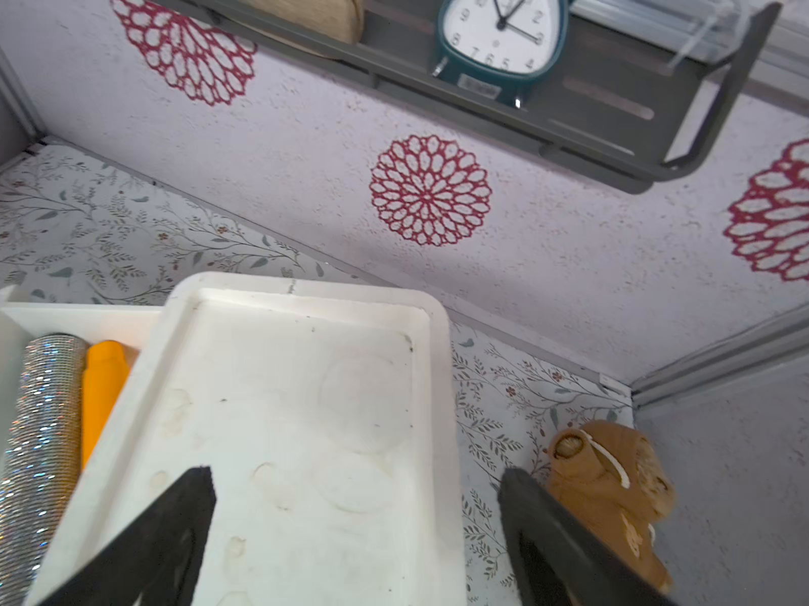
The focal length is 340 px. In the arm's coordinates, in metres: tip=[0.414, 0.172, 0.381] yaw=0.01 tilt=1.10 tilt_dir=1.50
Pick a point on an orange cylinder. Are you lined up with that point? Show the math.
Orange cylinder: pixel (105, 375)
Where the gripper would land, going straight down: (326, 525)
Error right in the image ≈ -0.177 m
Error up in the image ≈ 0.096 m
Image right, in the arm's axes = (cos(yaw), sin(yaw)) = (cos(0.01), sin(0.01)) = (1.000, 0.010)
Image up, in the arm's axes = (-sin(yaw), cos(yaw)) = (-0.010, 1.000)
Move = error right × image right + error up × image up = -0.177 × (1.000, 0.010) + 0.096 × (-0.010, 1.000) = (-0.178, 0.094) m
Goal = tip + move = (0.414, 0.172) + (-0.178, 0.094) = (0.236, 0.266) m
Length of the move = √((-0.178)² + 0.094²) = 0.201 m
Lined up (within 0.02 m)? 0.201 ≥ 0.02, so no
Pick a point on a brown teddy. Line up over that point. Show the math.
Brown teddy: pixel (611, 485)
Where the gripper would land, going straight down: (326, 525)
Error right in the image ≈ 0.330 m
Error up in the image ≈ 0.052 m
Image right, in the arm's axes = (cos(yaw), sin(yaw)) = (cos(0.01), sin(0.01)) = (1.000, 0.010)
Image up, in the arm's axes = (-sin(yaw), cos(yaw)) = (-0.010, 1.000)
Move = error right × image right + error up × image up = 0.330 × (1.000, 0.010) + 0.052 × (-0.010, 1.000) = (0.329, 0.055) m
Goal = tip + move = (0.414, 0.172) + (0.329, 0.055) = (0.743, 0.227) m
Length of the move = √(0.329² + 0.055²) = 0.334 m
Lined up before moving (within 0.02 m)? 0.334 ≥ 0.02, so no
